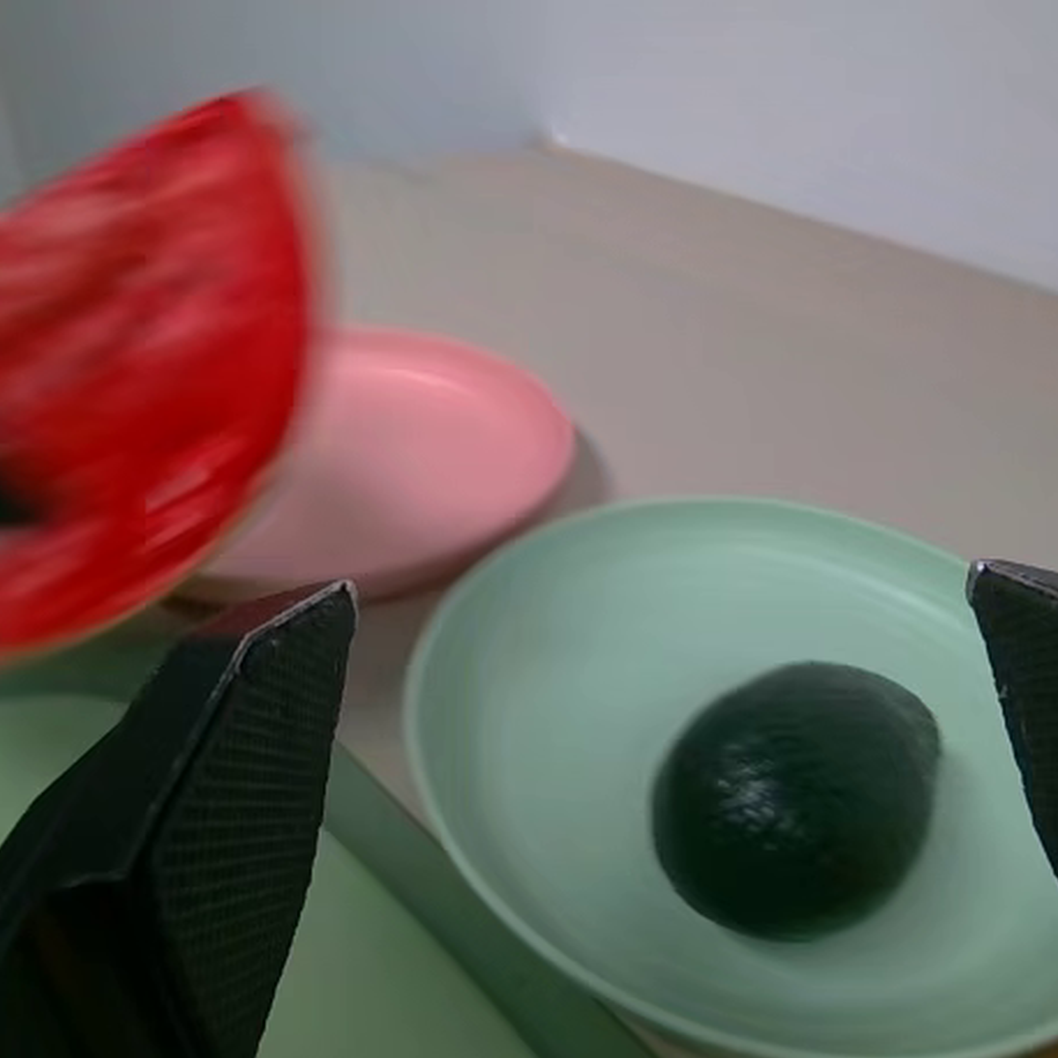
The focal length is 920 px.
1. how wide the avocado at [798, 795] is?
6.0 cm wide.
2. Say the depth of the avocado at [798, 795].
The depth is 18.7 cm.
